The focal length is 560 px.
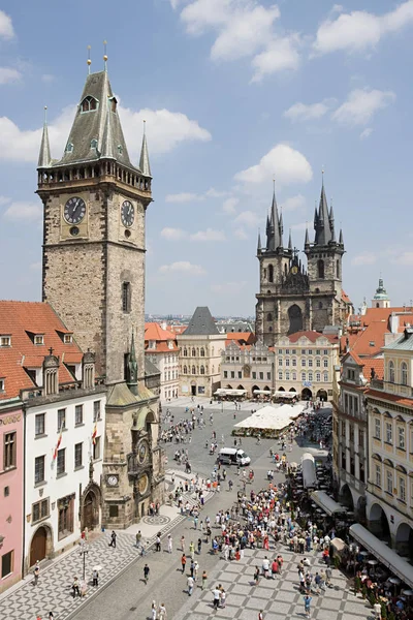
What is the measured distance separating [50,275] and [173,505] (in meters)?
19.5

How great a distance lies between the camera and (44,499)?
102ft

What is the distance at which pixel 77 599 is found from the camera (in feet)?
88.3

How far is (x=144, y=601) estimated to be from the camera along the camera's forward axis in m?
26.8

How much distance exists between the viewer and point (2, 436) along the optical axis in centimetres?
2786

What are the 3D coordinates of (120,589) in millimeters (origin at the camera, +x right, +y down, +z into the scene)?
(-4363, 14133, 28156)

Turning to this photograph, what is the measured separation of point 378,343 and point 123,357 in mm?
28714

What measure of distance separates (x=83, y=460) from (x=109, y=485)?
3.24m

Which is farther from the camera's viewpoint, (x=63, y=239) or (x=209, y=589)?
(x=63, y=239)

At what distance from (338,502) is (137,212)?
84.9 ft

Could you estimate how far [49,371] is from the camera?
31.9 meters

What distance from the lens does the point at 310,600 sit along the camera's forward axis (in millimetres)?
25578

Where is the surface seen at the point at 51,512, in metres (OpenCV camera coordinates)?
(-8.83, 11.47, 31.61)

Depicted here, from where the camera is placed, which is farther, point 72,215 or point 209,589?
point 72,215

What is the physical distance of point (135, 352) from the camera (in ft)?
136

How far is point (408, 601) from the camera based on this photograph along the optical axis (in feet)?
83.9

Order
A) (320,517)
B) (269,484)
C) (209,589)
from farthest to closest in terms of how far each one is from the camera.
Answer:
(269,484) → (320,517) → (209,589)

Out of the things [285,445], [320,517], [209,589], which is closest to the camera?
[209,589]

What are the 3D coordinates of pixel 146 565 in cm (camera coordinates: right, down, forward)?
(-318, 1344, 2927)

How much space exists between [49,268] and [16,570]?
20042 mm

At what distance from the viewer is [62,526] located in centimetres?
3294

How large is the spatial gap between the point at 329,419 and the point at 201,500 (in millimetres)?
39652

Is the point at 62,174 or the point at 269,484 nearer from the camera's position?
the point at 62,174
